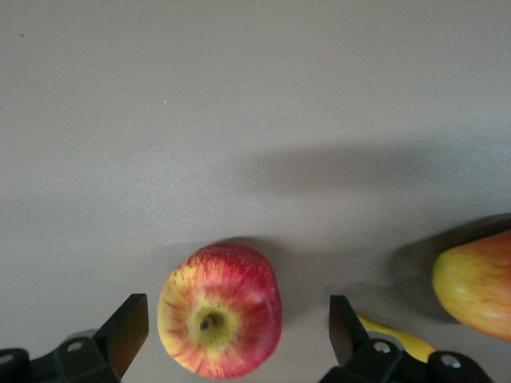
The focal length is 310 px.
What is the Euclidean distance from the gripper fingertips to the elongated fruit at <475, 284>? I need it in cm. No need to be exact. Around 13 centimetres, I'd say.
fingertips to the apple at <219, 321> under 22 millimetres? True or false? True.
